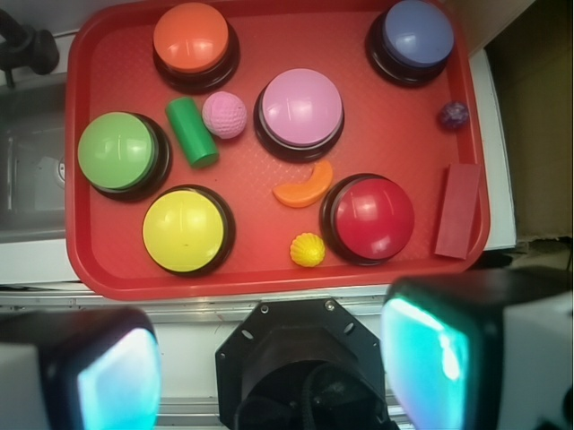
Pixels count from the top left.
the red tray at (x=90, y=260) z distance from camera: 0.277 metres
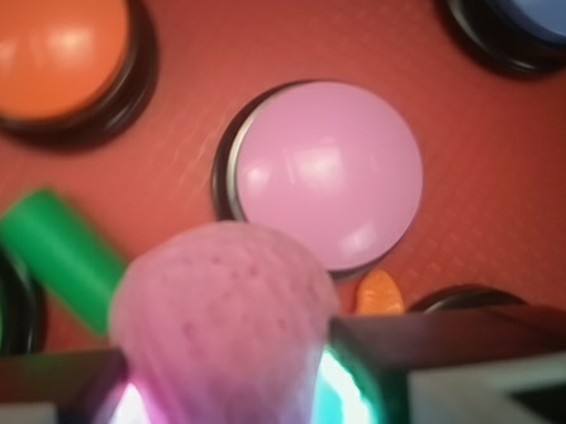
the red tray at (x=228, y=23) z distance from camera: 0.189 metres
